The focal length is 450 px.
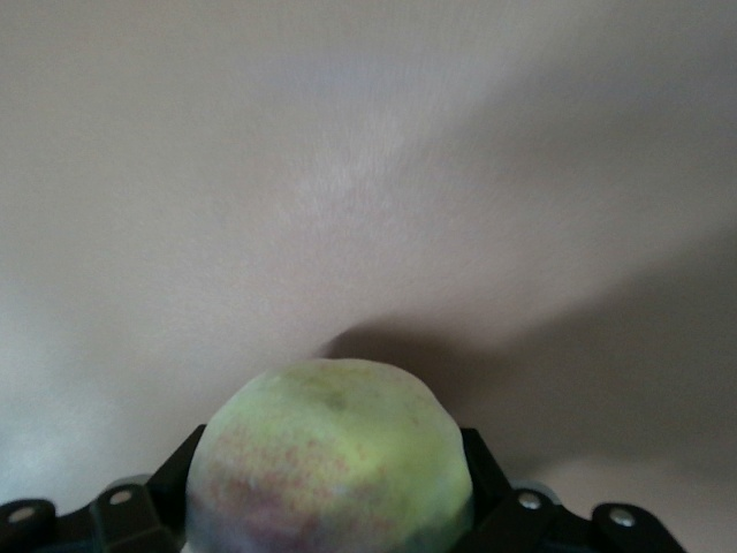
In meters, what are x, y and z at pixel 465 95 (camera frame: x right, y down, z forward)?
(0.027, -0.053, 0.128)

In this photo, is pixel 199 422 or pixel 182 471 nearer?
pixel 182 471

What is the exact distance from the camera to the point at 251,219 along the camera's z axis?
16.7 cm

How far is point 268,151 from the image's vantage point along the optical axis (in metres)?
0.156

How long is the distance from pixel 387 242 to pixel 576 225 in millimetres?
58

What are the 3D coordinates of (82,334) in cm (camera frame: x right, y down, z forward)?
(-14.5, 2.8, 22.2)

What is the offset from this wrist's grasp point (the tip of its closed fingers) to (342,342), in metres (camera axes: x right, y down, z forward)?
(0.000, -0.036, 0.003)

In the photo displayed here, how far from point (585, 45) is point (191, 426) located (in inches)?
8.46

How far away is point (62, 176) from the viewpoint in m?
0.197

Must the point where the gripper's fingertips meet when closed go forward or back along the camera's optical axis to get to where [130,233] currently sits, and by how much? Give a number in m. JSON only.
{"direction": "forward", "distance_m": 0.027}

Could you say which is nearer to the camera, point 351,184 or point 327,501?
point 327,501

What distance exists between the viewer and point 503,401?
0.150m

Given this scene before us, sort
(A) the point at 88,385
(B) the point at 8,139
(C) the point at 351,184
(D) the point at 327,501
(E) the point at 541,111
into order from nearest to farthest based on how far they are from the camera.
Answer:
(D) the point at 327,501, (E) the point at 541,111, (C) the point at 351,184, (B) the point at 8,139, (A) the point at 88,385

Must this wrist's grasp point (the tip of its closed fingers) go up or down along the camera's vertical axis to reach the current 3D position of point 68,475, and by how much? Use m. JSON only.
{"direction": "down", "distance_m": 0.057}

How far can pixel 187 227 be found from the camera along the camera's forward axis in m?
0.179

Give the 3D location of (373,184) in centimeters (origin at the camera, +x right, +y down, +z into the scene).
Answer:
(0.1, -3.0, 14.6)

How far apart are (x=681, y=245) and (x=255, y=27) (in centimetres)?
14.5

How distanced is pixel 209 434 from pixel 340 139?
0.097 m

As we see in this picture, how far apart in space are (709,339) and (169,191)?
0.190 metres

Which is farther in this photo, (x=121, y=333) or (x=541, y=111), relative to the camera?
(x=121, y=333)

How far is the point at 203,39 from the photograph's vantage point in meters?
0.154

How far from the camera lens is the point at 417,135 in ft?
0.448

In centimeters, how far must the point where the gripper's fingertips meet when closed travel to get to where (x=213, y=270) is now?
8.4

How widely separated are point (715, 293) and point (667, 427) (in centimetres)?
4.4

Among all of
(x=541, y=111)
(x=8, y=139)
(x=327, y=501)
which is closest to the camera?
(x=327, y=501)

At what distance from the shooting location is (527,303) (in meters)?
0.138

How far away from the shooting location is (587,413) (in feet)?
0.461
